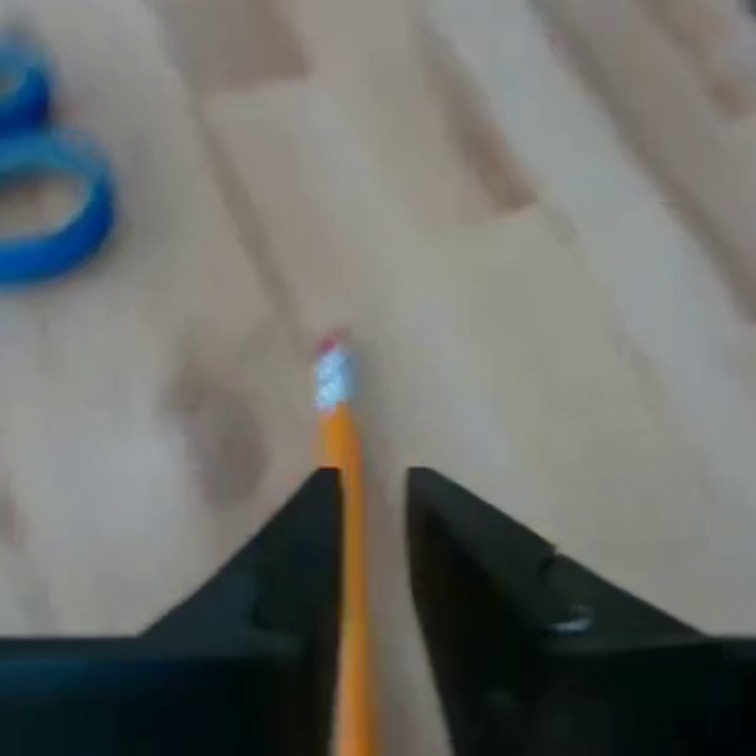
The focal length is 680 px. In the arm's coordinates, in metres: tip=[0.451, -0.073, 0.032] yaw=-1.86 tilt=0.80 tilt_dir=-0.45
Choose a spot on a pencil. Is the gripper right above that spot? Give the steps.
Pencil: at (343, 437)
Where the gripper would land: (337, 556)
Offset right in the picture ≈ 0.001 m
Offset up in the picture ≈ 0.026 m
Picture right, in the arm's axes = (cos(yaw), sin(yaw)) = (cos(-1.86), sin(-1.86)) = (-0.285, -0.958)
Picture up, in the arm's axes = (-sin(yaw), cos(yaw)) = (0.958, -0.285)
Move = offset right × picture right + offset up × picture up = 0.001 × (-0.285, -0.958) + 0.026 × (0.958, -0.285) = (0.025, -0.008) m
New position = tip + move = (0.451, -0.073) + (0.025, -0.008) = (0.476, -0.081) m
Distance to move = √(0.025² + (-0.008)²) = 0.026 m
Lined up (within 0.02 m)? 0.026 ≥ 0.02, so no
